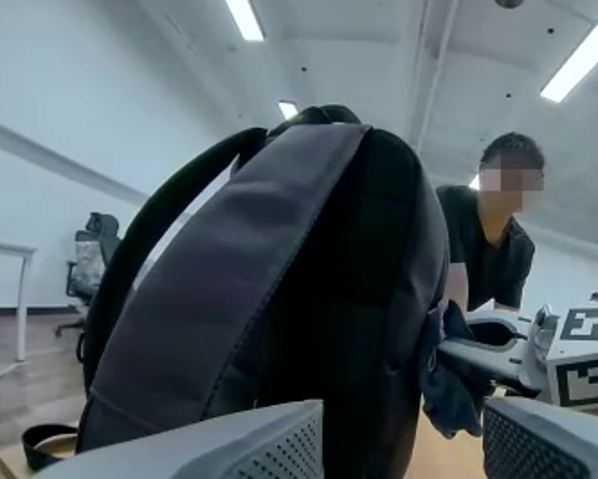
Which of these two is further from the camera: the point at 262,289, the point at 317,114? the point at 317,114
Which of these two is further from the camera: the point at 312,90, the point at 573,314? the point at 312,90
At what distance from the camera does the point at 233,278 appear? Report lengths in inches. approximately 6.0 in
camera to the point at 566,312 distance pls
Report lengths in inches. approximately 6.2 in
How much distance lies between the point at 262,289 and the point at 317,114, point to point? Report lengths in inches. approximately 8.5 in
Is the point at 179,292 nearer than 3 in to the camera or not? True or false? false
How far apart are the point at 566,312 and the point at 179,292 in real space, point to point? Report lengths in inches. approximately 11.7 in
In three-dimensional space, how far apart are the point at 233,278 and the point at 312,90? Report lengths in inches. approximately 162.9 in
